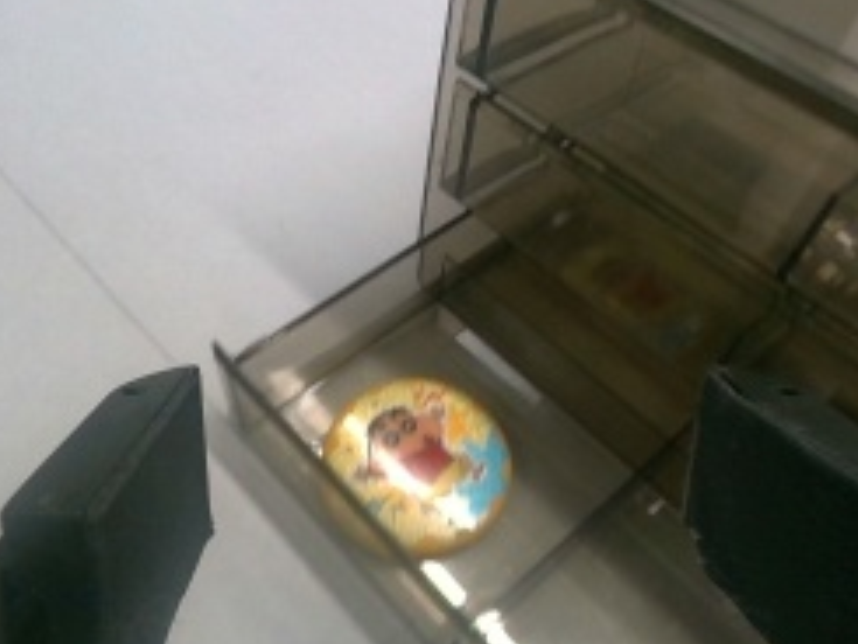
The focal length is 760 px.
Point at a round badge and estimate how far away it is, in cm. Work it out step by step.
Pixel: (414, 449)
Edge pixels: (360, 395), (489, 524)
Size in the image = sqrt((489 - 360)^2 + (524 - 395)^2) = 182 px
Physical size: about 4.2 cm
Distance from the camera = focal length * physical size / size in the image = 760 * 4.2 / 182 = 17.5 cm
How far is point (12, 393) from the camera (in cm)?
19.1
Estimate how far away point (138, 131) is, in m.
0.255
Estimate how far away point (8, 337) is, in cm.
20.2
